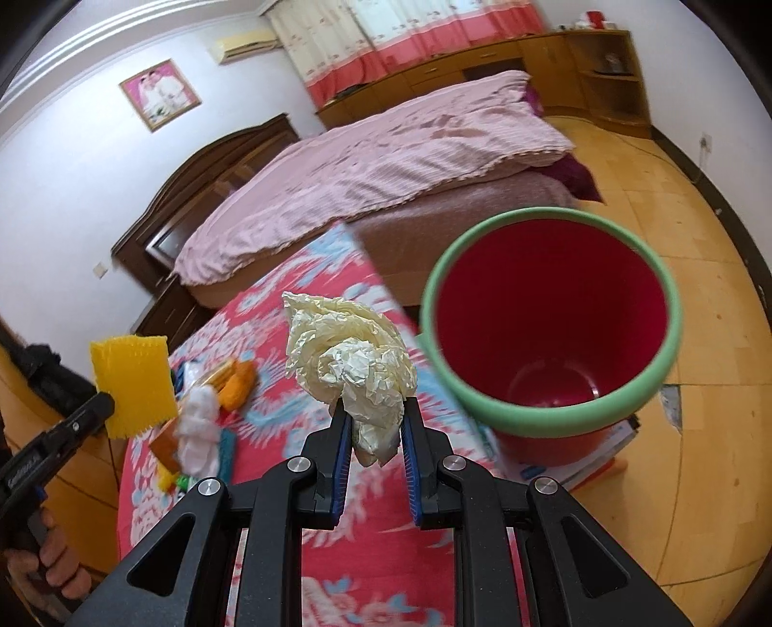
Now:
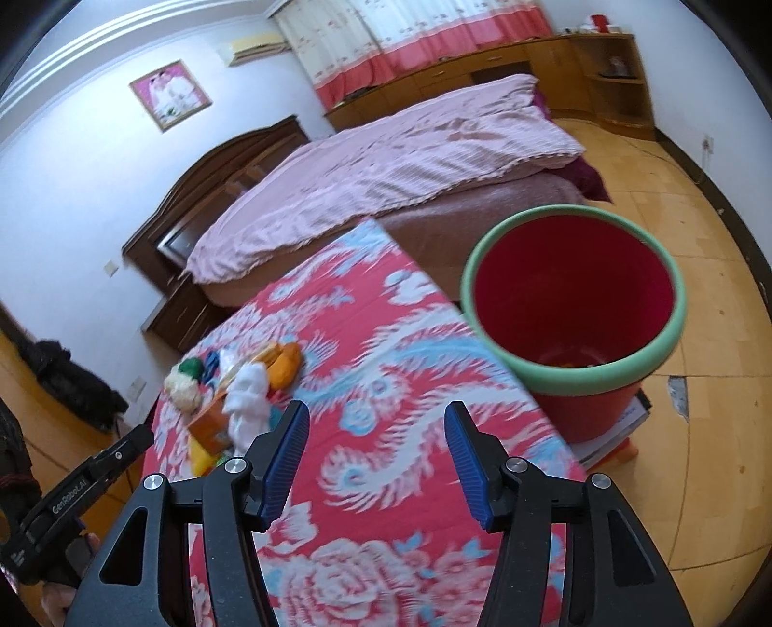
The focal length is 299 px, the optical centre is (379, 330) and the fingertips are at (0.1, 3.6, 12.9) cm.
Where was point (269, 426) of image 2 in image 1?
[219, 450]
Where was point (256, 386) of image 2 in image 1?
[203, 411]
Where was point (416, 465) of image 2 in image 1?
[349, 508]
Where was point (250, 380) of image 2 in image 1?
[197, 405]
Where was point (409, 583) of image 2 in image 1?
[336, 623]
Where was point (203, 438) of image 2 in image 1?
[163, 456]
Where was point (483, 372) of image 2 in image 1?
[429, 410]
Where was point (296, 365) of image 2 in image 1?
[248, 386]
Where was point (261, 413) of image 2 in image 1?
[209, 437]
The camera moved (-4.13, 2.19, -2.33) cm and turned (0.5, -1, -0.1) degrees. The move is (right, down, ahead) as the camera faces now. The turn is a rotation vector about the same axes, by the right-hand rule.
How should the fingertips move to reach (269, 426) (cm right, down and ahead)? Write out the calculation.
Same point in image 1: (219, 450)
Lens distortion: too large to triangulate
Depth by eye ≈ 25.6 cm
Right of the camera ≈ -10.3 cm
Down from the camera ≈ 9.0 cm
Offset = (right, down, depth) - fingertips = (-10.3, 9.0, 25.6) - (0.1, 3.6, 12.9) = (-10.4, 5.4, 12.7) cm
If I closed now, would that point be between the fingertips? no
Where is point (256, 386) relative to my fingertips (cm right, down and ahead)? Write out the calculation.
Same point in image 1: (203, 411)
Lens distortion: too large to triangulate
Depth by eye ≈ 24.7 cm
Right of the camera ≈ -11.0 cm
Down from the camera ≈ 5.0 cm
Offset = (right, down, depth) - fingertips = (-11.0, 5.0, 24.7) - (0.1, 3.6, 12.9) = (-11.1, 1.4, 11.8) cm
If I closed now, would that point be between the fingertips? no
